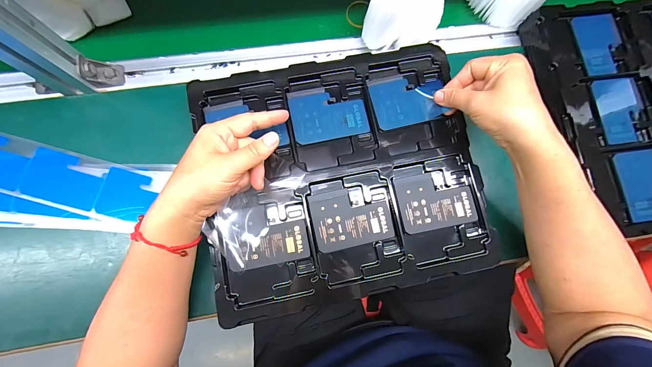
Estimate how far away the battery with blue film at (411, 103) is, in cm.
35.5
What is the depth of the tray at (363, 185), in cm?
33.6
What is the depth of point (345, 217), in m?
0.328
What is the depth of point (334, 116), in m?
0.347
